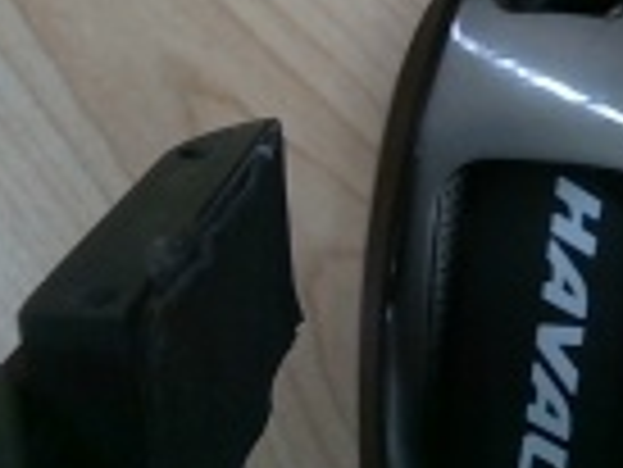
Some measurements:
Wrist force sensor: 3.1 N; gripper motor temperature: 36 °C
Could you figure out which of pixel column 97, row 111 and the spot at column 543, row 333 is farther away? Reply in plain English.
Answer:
That would be pixel column 97, row 111.
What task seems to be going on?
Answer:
The gripper seems to be approaching a dark object with a silver edge, perhaps to pick it up.
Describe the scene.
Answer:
A dark gripper finger with a ragged edge comes in from the left over a pale wood-grain surface. On the right is part of a black object with a shiny silver-grey rim and large white lettering. The image is blurry and the object runs out of view.
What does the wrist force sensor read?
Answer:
3.1 N
